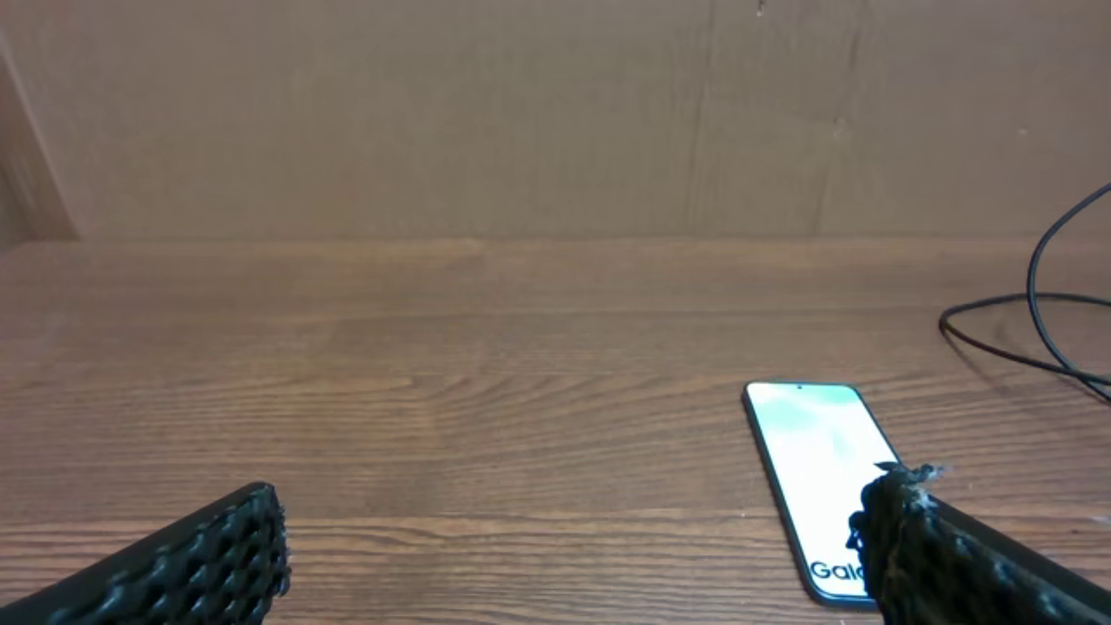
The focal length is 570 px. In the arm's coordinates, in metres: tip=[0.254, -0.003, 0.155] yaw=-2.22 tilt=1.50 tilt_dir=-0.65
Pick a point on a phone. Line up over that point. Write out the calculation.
Phone: pixel (823, 443)
Where the gripper would land: below the picture
Gap right in the picture ≈ 0.161 m
Gap up in the picture ≈ 0.185 m
Picture right, in the arm's axes = (cos(yaw), sin(yaw)) = (cos(-2.22), sin(-2.22)) = (-0.605, -0.797)
Picture up, in the arm's axes = (-sin(yaw), cos(yaw)) = (0.797, -0.605)
Move = gap right · picture right + gap up · picture up = 0.161 · (-0.605, -0.797) + 0.185 · (0.797, -0.605) = (0.050, -0.240) m
Goal = tip + move = (0.254, -0.003) + (0.050, -0.240) = (0.304, -0.243) m
Length of the move = √(0.050² + (-0.240)²) = 0.245 m
Already lined up (within 0.02 m)? 0.245 ≥ 0.02, so no
